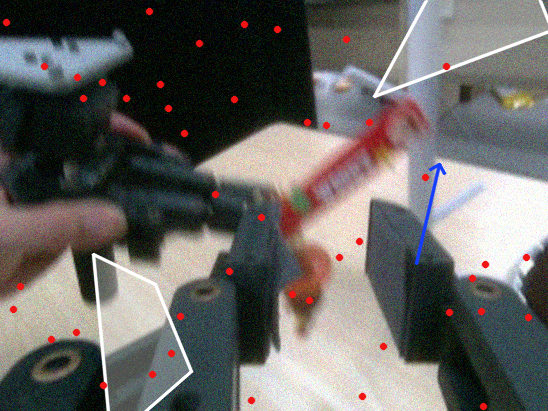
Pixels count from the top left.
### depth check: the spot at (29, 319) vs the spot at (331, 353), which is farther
The spot at (29, 319)

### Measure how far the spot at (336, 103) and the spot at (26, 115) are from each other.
Around 2.33 m

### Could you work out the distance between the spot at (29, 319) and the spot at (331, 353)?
Around 0.35 m

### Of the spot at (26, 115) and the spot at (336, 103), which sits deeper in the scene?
The spot at (336, 103)

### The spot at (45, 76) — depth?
Around 0.17 m

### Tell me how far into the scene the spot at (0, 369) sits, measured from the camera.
Around 0.38 m

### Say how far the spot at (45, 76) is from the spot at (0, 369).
Around 0.35 m

